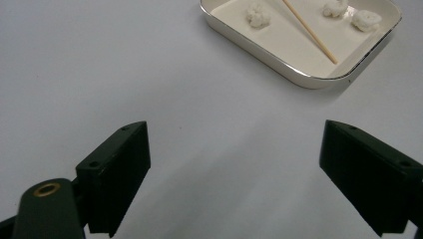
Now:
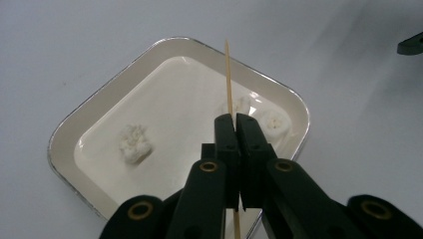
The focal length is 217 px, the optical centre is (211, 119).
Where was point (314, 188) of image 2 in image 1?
on the gripper
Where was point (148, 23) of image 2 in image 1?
out of view
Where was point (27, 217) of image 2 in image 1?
[180, 45]
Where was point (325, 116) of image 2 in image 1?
[407, 26]
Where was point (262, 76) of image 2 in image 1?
out of view
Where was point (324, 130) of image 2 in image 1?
[406, 34]
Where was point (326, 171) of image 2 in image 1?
[409, 56]
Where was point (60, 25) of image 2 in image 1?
out of view
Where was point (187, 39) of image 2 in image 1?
out of view
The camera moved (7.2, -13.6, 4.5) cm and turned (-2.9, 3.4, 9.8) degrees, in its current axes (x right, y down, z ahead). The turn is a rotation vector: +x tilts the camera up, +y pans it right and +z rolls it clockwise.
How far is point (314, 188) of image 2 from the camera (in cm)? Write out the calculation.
Same point in image 1: it moves with the camera, so can't triangulate
Estimated depth ≈ 6.0 cm
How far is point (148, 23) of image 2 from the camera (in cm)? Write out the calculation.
Same point in image 1: out of view, so can't triangulate
Estimated depth ≈ 23.9 cm
